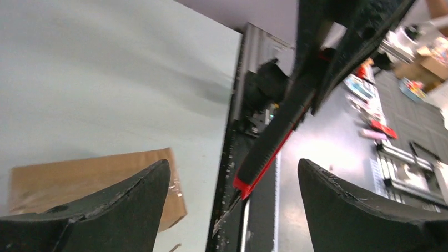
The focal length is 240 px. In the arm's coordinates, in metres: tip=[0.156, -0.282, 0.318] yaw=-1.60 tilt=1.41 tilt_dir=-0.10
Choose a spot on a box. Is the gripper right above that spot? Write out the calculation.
Box: at (48, 185)
Spot straight below the gripper: (171, 215)
Gap right in the picture ~ -0.138 m
Gap up in the picture ~ 0.019 m
Picture right, in the arm's axes = (cos(yaw), sin(yaw)) = (cos(-1.60), sin(-1.60)) = (-0.029, -1.000)
Picture up, in the arm's axes = (-sin(yaw), cos(yaw)) = (1.000, -0.029)
Move = gap right * picture right + gap up * picture up = -0.138 * (-0.029, -1.000) + 0.019 * (1.000, -0.029) = (0.023, 0.137) m
New position = tip + move = (0.156, -0.282) + (0.023, 0.137) = (0.179, -0.145) m
Distance to move = sqrt(0.023**2 + 0.137**2) = 0.139 m
Lined up (within 0.02 m)? 0.139 >= 0.02, so no
